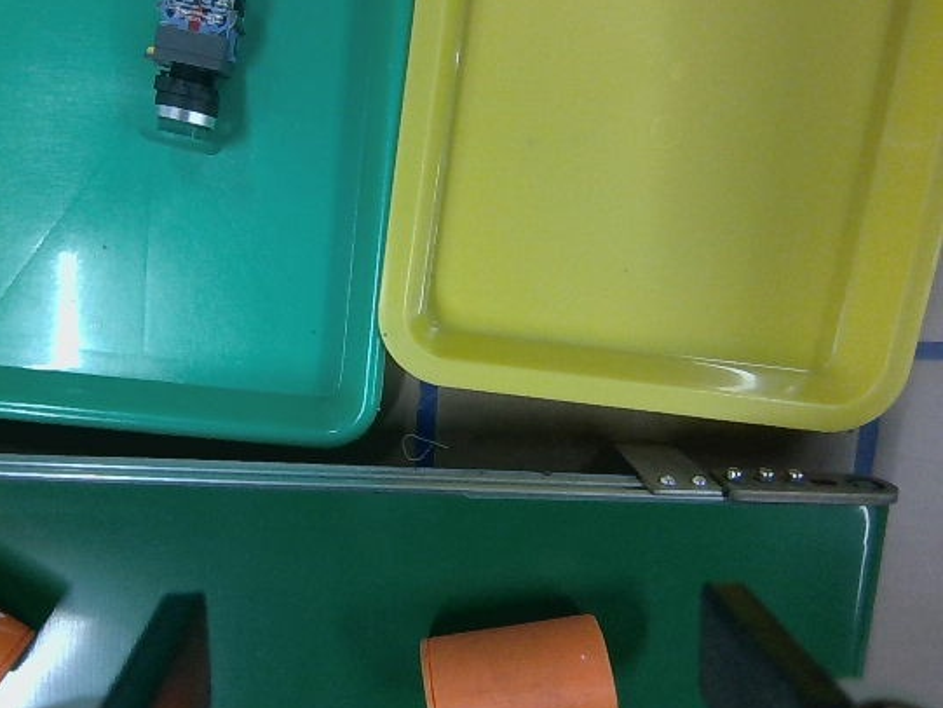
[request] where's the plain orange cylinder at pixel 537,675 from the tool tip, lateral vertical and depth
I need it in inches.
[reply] right: 2.0, down: 4.7, forward: 7.3
